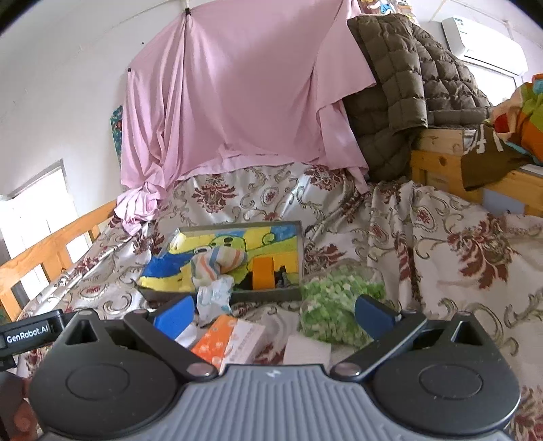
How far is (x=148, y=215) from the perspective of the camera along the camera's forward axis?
2.731ft

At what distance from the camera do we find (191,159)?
1.066 meters

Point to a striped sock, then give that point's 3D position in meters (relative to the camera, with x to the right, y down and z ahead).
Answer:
(217, 259), at (-0.117, 0.048, 0.505)

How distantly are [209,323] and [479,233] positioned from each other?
489 millimetres

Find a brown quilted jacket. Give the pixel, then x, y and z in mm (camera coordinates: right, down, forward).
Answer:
(407, 102), at (372, -377, 564)

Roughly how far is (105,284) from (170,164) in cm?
73.6

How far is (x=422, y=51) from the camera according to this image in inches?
23.37

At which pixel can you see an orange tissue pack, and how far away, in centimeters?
[221,339], 32.8 centimeters

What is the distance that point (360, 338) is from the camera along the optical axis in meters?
0.313

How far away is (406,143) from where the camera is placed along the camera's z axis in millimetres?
682

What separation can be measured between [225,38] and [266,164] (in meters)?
0.758

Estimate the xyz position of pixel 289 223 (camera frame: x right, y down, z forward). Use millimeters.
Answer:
(38, -34, 648)

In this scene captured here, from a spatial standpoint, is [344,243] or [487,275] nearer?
[487,275]

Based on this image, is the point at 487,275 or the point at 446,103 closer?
the point at 487,275

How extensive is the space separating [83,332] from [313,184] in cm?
73.3

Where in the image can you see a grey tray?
[299,258]

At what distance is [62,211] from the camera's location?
1265mm

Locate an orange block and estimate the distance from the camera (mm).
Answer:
(261, 271), 467 mm

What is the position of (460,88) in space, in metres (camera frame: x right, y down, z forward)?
(0.633, -0.505, 0.567)

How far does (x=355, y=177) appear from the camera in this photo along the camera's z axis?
77.8 centimetres

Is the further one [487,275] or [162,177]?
[162,177]

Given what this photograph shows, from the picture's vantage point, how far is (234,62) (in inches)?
38.26
